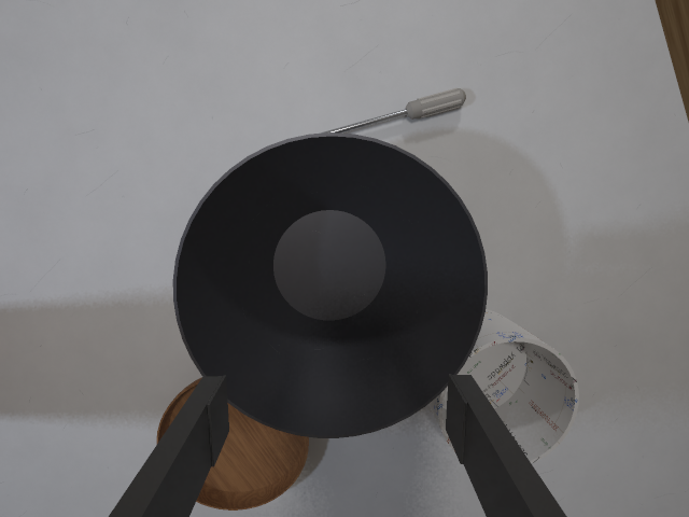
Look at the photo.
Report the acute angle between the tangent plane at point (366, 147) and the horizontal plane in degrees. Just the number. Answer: 69
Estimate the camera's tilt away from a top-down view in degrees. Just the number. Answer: 11
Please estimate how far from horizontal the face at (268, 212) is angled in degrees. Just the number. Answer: 61
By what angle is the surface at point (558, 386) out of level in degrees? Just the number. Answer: 89
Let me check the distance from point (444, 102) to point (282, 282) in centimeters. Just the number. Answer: 18.0
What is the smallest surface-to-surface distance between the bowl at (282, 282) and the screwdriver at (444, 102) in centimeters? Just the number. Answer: 4.0
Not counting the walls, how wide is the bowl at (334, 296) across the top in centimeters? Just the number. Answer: 17.8
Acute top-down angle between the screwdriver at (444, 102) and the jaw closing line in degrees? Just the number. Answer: 16
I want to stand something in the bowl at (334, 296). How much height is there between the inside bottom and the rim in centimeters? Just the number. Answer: 8.6
